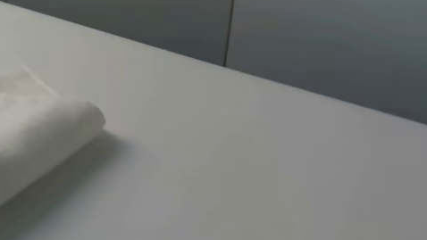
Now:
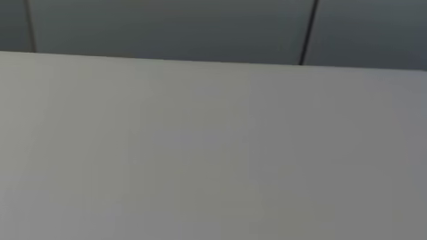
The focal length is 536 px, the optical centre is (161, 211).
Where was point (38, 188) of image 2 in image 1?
[197, 196]
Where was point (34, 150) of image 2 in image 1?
[203, 159]
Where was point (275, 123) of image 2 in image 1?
out of view
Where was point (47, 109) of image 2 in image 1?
[226, 123]
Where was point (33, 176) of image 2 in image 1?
[195, 183]
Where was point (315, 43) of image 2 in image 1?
out of view
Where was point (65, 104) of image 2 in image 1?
[244, 123]
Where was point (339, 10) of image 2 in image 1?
out of view
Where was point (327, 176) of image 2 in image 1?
out of view
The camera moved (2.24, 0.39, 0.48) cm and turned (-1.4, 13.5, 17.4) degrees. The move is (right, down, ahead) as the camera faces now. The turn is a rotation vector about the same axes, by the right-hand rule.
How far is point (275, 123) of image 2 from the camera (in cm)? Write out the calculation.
Same point in image 1: out of view, so can't triangulate
Depth ≈ 58.6 cm
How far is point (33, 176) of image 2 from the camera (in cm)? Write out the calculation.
Same point in image 1: (195, 183)
Lens distortion: small
With the camera's turn undone = (195, 183) rotated by (1.4, -13.5, -17.4) degrees = (57, 180)
Parallax in x = 57 − 33 = 24 px
Pixels from centre = 57 − 161 = -104 px
Depth = (focal length × move right − pixels from centre × move ahead) / parallax = (536 × 2.24 − (-104) × 0.48) / 24 = (1200.64 − (-49.92)) / 24 = 1250.56 / 24 = 52.1 cm
